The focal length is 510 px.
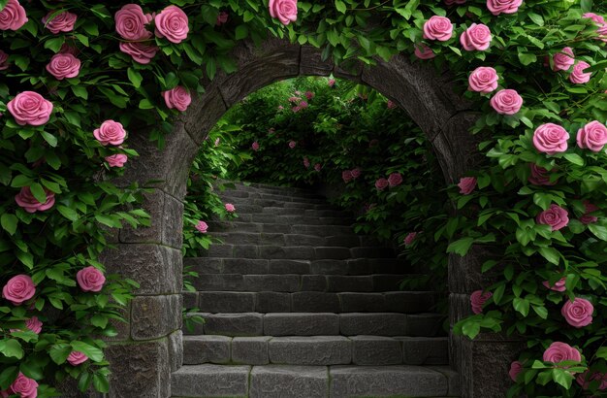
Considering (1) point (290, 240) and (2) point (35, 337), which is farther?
(1) point (290, 240)

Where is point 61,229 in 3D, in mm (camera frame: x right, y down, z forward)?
(-962, 121, 2035)

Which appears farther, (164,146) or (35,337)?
(164,146)

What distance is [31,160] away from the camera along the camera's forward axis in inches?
77.5

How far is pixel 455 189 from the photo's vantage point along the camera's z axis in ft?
8.38

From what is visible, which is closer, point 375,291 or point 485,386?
point 485,386

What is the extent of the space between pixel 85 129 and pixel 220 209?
7.94 feet

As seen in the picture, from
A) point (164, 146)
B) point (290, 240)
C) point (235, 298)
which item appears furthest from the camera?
point (290, 240)

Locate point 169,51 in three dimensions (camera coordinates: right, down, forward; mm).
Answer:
(-555, -607, 2115)

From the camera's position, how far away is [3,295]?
1.97m

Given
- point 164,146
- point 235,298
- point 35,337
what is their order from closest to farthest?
point 35,337 < point 164,146 < point 235,298

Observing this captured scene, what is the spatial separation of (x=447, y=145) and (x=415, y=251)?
1137 millimetres

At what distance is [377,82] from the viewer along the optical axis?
2834mm

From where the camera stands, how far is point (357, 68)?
2.77m

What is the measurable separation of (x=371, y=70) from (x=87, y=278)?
5.71 ft

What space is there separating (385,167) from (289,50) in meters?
2.19

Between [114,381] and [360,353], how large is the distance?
1391mm

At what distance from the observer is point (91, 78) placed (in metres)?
2.19

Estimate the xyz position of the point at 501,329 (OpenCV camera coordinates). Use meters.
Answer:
(0.93, 0.61, 2.41)

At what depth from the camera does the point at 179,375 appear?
2.64 meters

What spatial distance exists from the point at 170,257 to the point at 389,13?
1.61 meters

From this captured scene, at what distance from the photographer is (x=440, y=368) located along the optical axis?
9.33 feet

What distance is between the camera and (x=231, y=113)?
8406 mm
